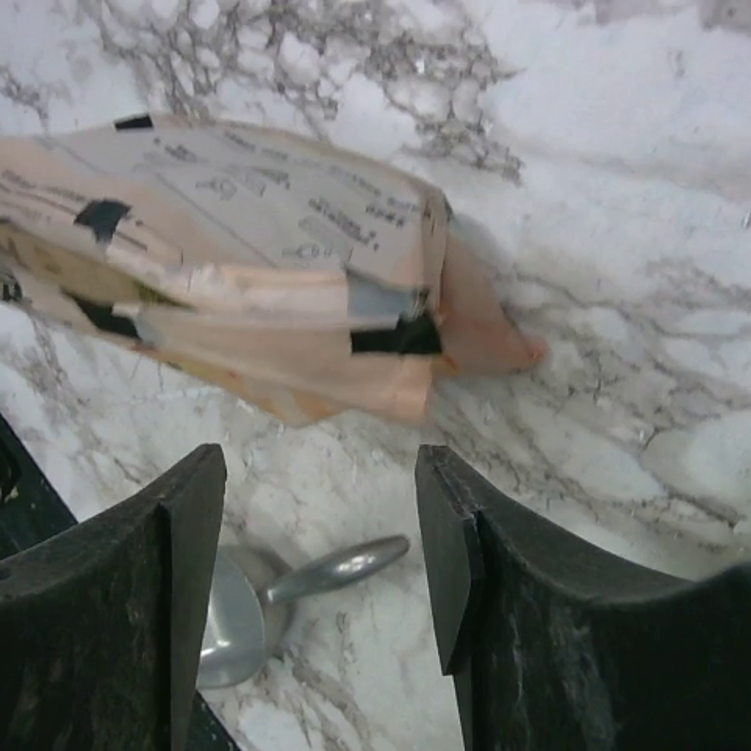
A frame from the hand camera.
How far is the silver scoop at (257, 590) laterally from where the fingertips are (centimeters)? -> I'd say 4.3 centimeters to the left.
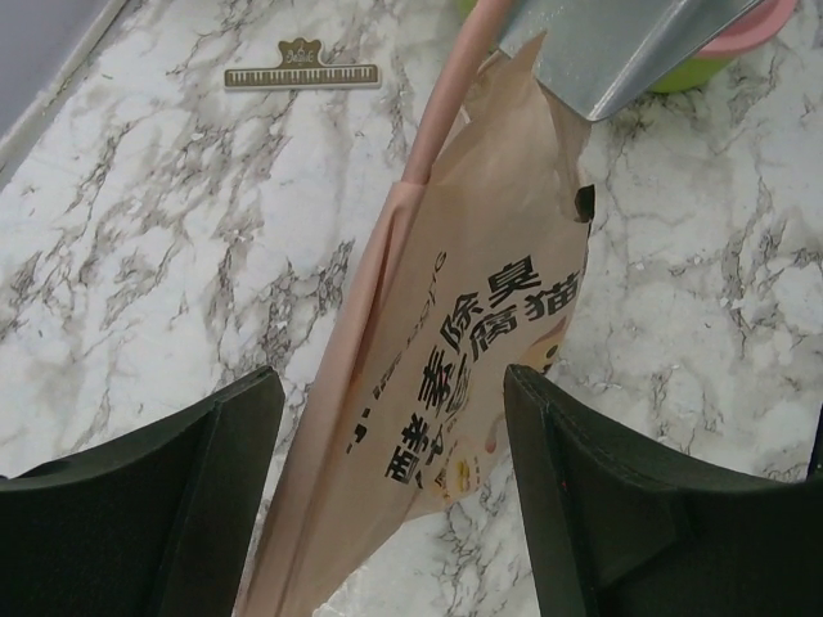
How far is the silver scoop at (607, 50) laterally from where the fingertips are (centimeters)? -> I'd say 7.6 centimeters to the right.
